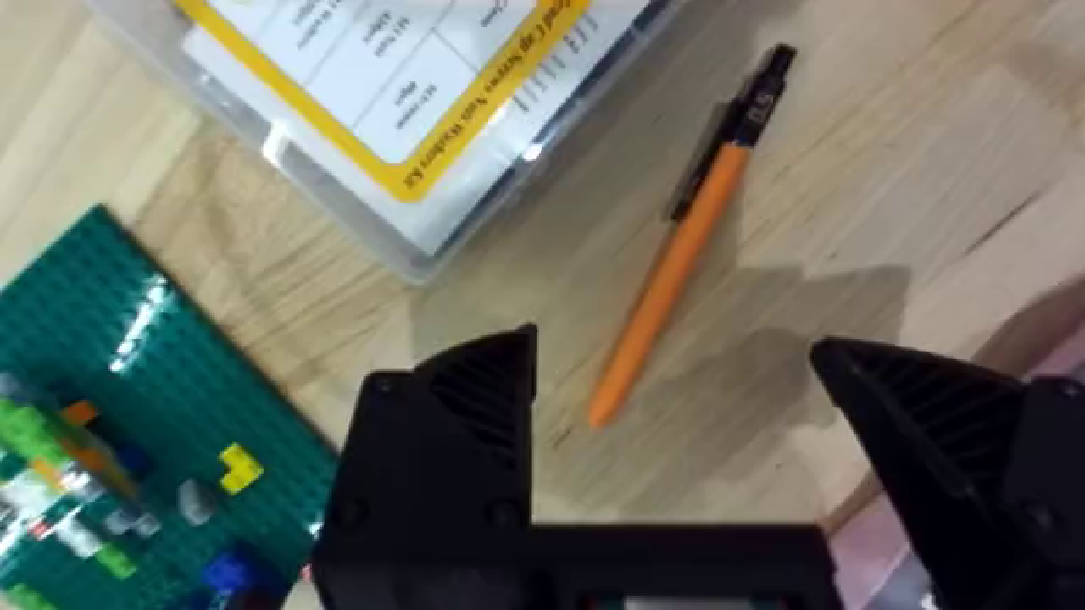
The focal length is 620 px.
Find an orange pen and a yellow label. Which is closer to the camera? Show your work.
Orange pen: at (717, 175), depth: about 20.7 cm
Yellow label: at (409, 177), depth: about 18.2 cm
Comparison: 18.2 < 20.7
Closer: yellow label
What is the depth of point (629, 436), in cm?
24.4
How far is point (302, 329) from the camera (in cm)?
23.5
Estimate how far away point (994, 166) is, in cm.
21.2
